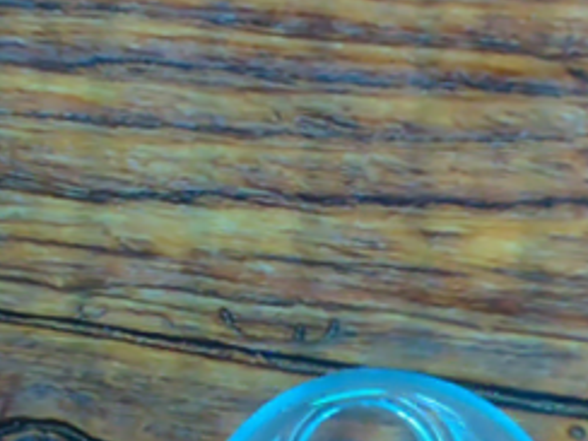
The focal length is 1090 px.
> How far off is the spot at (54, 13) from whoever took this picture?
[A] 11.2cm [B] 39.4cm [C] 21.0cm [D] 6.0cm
B
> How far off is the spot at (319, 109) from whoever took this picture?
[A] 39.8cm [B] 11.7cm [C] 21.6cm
A
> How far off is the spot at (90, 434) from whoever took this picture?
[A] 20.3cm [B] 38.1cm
B
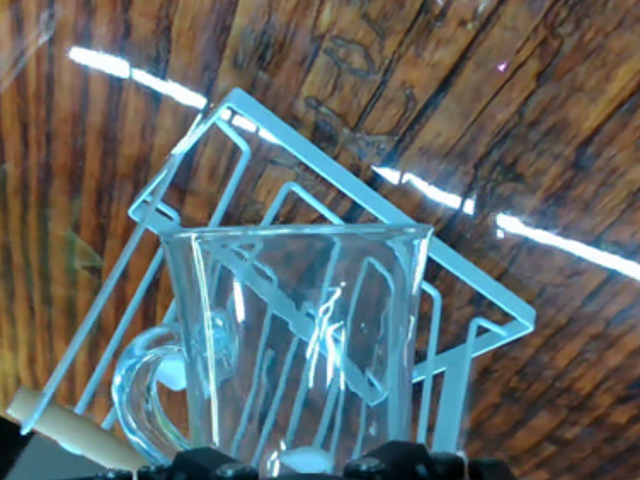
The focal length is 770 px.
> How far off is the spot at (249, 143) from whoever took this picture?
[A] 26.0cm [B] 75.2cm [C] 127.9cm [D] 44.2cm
D
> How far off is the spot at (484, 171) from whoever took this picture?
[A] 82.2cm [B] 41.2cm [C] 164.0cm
B
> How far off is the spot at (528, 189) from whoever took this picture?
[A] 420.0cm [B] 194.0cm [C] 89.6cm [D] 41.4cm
D
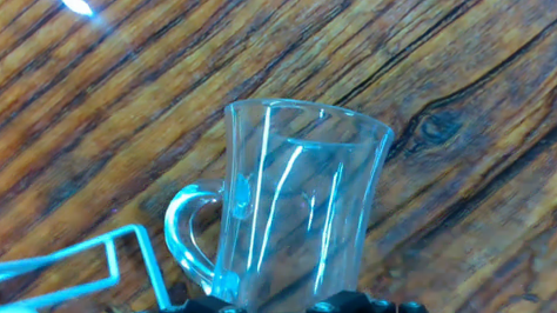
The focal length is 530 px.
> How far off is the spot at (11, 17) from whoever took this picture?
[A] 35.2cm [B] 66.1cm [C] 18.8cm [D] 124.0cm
A
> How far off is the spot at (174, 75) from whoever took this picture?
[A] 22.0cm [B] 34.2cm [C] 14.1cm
B
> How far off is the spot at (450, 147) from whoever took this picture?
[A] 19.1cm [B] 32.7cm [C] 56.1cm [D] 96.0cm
B
